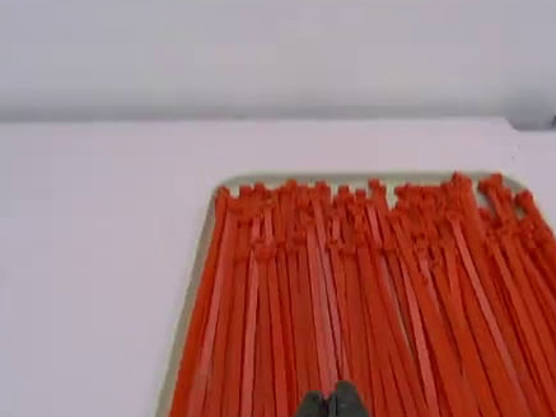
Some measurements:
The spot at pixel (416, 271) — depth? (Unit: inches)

12.6 inches

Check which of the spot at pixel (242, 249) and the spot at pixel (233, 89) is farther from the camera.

The spot at pixel (233, 89)

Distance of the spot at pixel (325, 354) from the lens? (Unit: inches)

10.9 inches

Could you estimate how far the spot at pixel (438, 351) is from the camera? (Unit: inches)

10.6 inches

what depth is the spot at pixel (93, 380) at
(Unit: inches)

11.1 inches

